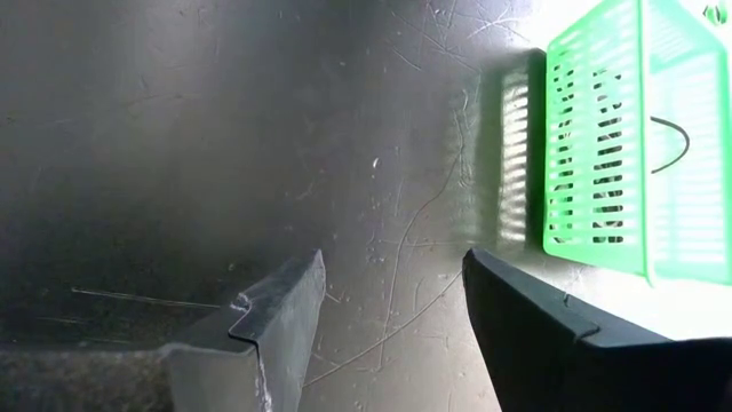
Q: Of pixel <36, 120> and the green basket at pixel <635, 136>, which one is farther from the camera?
A: green basket at pixel <635, 136>
Q: Of pixel <476, 234> and pixel <551, 77>, which one is farther from the camera?
A: pixel <551, 77>
Q: Of pixel <56, 60> and pixel <493, 81>, which one is farther from the camera?
A: pixel <493, 81>
Q: Of pixel <39, 282> and pixel <445, 30>, which one is farther from the camera?
A: pixel <445, 30>
